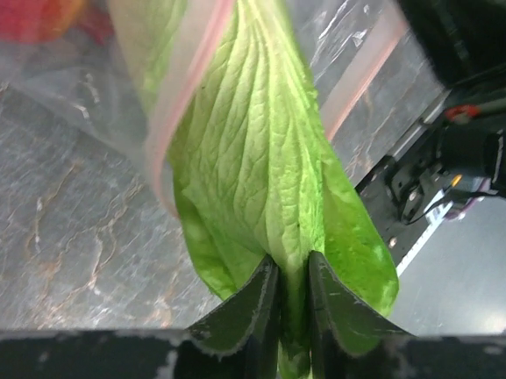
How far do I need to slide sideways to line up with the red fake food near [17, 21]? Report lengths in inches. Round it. 6 in to the left
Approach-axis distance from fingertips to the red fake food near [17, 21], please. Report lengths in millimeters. 127 mm
